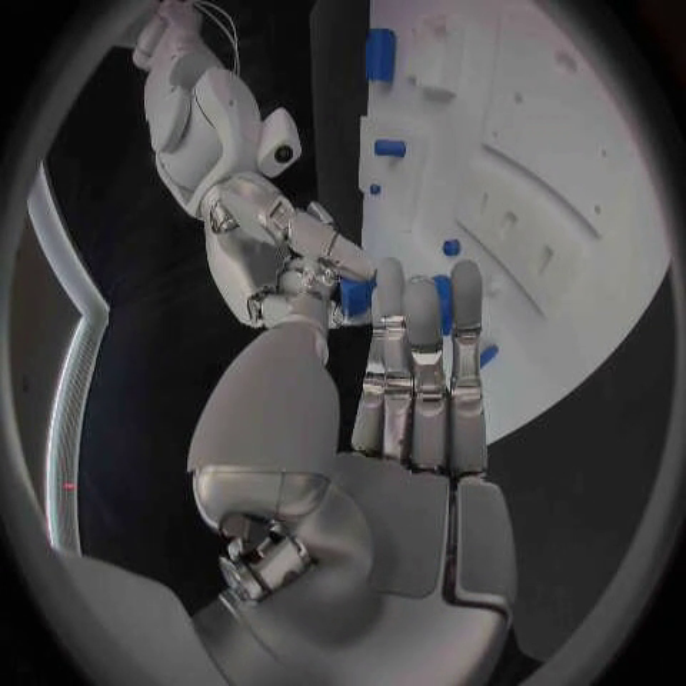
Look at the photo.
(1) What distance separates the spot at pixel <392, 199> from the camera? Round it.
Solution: roughly 0.24 metres
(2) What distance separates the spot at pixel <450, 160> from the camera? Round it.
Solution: roughly 0.14 metres
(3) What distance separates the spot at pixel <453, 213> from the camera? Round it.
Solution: roughly 0.17 metres
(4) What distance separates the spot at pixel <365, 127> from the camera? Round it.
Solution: roughly 0.23 metres
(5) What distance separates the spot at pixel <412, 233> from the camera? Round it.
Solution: roughly 0.24 metres
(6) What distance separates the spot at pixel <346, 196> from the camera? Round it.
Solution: roughly 0.41 metres
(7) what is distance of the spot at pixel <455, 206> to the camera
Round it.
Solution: roughly 0.16 metres
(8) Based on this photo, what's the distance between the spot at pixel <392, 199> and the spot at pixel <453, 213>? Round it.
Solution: roughly 0.11 metres
